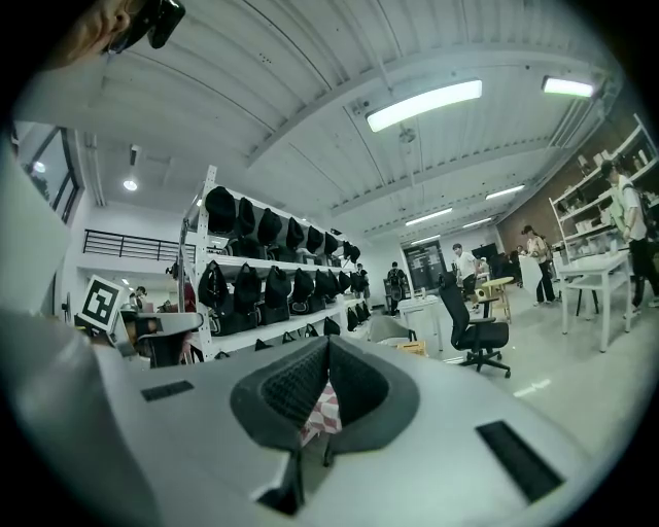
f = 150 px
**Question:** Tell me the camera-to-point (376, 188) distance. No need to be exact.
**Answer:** 9 ft.

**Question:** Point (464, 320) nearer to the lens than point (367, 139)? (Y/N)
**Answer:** Y.

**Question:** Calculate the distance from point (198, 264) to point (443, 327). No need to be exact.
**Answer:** 12 ft.

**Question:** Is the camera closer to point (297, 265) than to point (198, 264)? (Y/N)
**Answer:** N.

